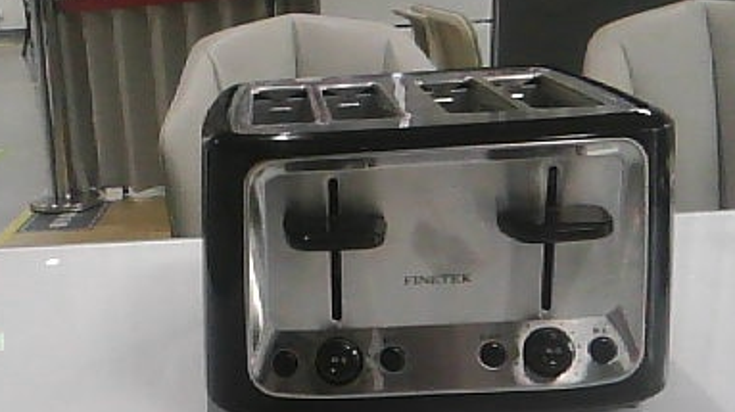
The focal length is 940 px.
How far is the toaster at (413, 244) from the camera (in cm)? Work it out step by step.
Actual size ≈ 24.9 cm
Endpoints: (204, 251), (668, 237)
Apparent size = √((668 - 204)² + (251 - 237)²) = 464 px
Distance from the camera = focal length × actual size / apparent size = 940 × 24.9 / 464 = 50.4 cm
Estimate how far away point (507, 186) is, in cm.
49.7
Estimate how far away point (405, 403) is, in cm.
53.0
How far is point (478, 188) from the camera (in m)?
0.498
